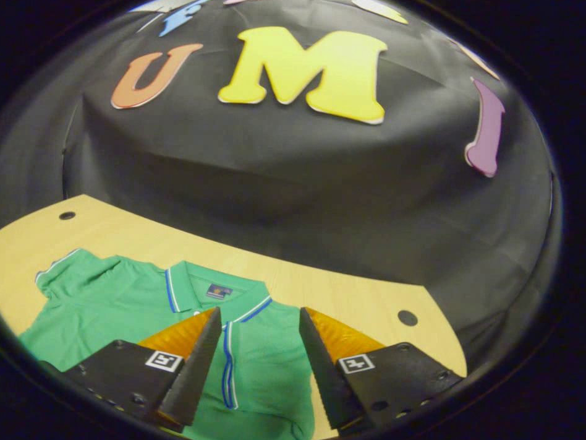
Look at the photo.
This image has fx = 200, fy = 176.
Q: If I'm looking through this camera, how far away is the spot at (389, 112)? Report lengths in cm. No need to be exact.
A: The spot at (389, 112) sits about 31 centimeters away.
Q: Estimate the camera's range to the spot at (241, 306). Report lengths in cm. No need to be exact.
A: Around 26 centimeters.
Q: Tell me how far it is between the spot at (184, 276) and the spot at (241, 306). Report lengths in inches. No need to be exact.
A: About 4 inches.
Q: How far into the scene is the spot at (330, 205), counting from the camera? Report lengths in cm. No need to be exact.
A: Approximately 42 centimeters.
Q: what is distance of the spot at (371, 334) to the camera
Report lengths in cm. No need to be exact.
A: 27 centimeters from the camera.
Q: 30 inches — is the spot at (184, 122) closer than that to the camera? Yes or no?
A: yes
